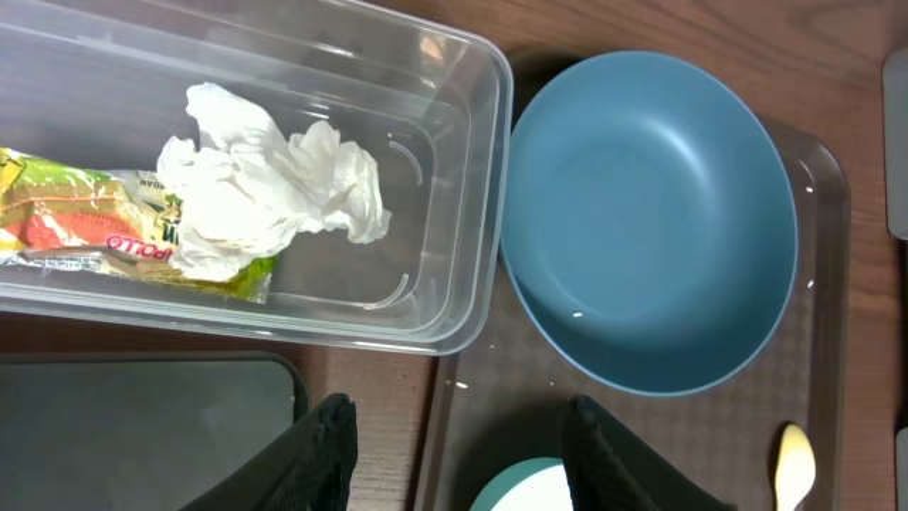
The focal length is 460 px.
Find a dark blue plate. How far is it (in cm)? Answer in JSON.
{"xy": [650, 232], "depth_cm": 31.7}
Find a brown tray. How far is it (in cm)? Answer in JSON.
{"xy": [505, 383], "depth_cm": 28.3}
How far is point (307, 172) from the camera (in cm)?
21.0
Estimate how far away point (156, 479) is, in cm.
23.2
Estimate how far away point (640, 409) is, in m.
0.304
